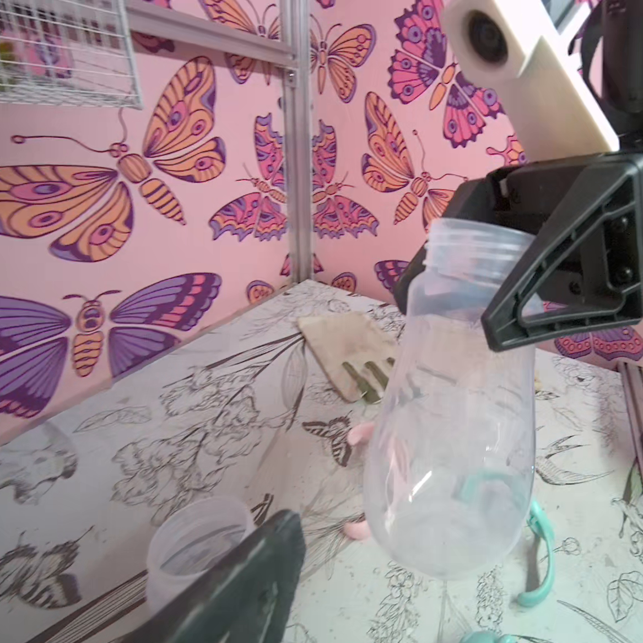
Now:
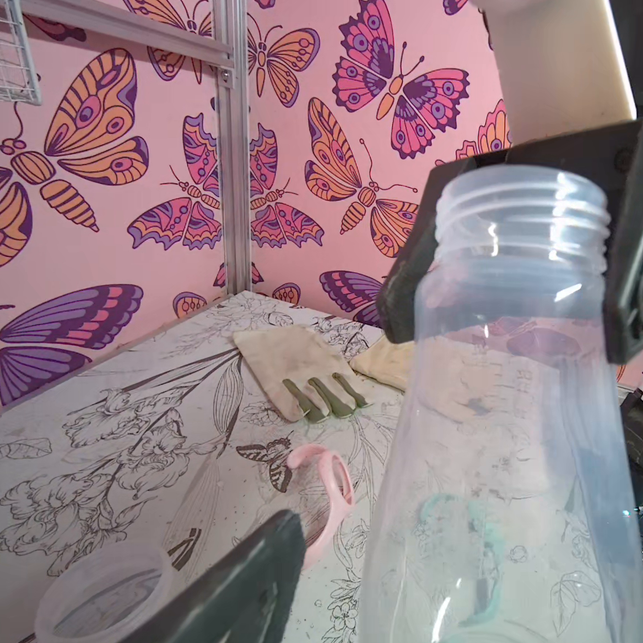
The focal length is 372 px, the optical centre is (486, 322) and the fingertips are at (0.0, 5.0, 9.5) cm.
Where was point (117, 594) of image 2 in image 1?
[208, 544]
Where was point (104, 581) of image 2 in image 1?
[197, 532]
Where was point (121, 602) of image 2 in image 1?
[211, 551]
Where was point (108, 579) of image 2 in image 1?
[199, 531]
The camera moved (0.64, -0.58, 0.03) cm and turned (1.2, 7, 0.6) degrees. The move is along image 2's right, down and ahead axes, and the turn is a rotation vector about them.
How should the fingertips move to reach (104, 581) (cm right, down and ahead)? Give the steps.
In image 1: (197, 532)
Lens distortion: small, but non-square pixels can throw off triangulation
Depth by eye ≈ 20.1 cm
Right of the camera ≈ -20.7 cm
Down from the camera ≈ 13.2 cm
Offset = (right, down, depth) - fingertips = (-20.7, 13.2, 20.1) - (0.0, 5.0, 9.5) = (-20.7, 8.2, 10.6) cm
Is that point where the fingertips would close? no
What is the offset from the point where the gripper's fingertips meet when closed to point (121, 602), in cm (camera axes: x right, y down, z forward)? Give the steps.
In image 1: (211, 551)
Lens distortion: small
With the camera's turn undone = (211, 551) rotated by (-1.2, -7, -0.6) degrees = (131, 591)
Disparity in y = 591 - 602 = -11 px
Pixels from centre = 591 - 322 = 269 px
Depth = (focal length · move down - pixels from centre · move ahead) / disparity = (372 · (-0.58) - 269 · 0.03) / (-11) = (-215.76 - 8.07) / (-11) = -223.83 / (-11) = 20.3 cm
Right of the camera ≈ -20.0 cm
Down from the camera ≈ 14.4 cm
Offset = (right, down, depth) - fingertips = (-20.0, 14.4, 20.3) - (0.0, 5.0, 9.5) = (-20.0, 9.4, 10.8) cm
Is that point where the fingertips would close? no
